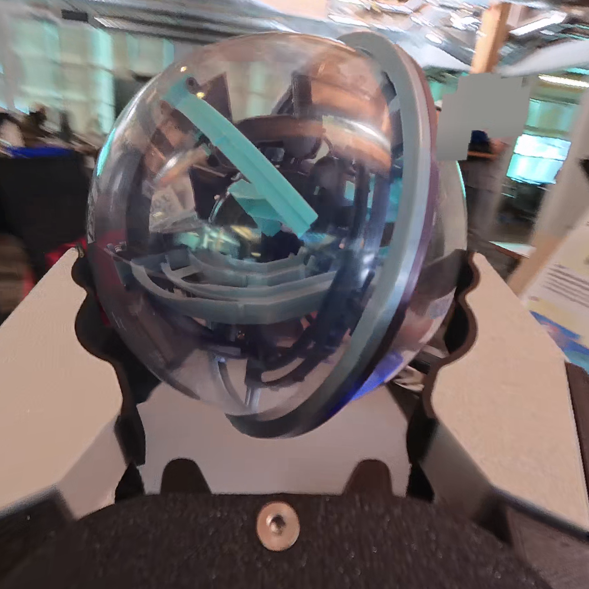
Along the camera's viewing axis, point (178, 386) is 13 cm out.
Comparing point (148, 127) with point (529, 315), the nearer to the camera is point (529, 315).
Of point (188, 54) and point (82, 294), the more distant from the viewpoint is point (188, 54).
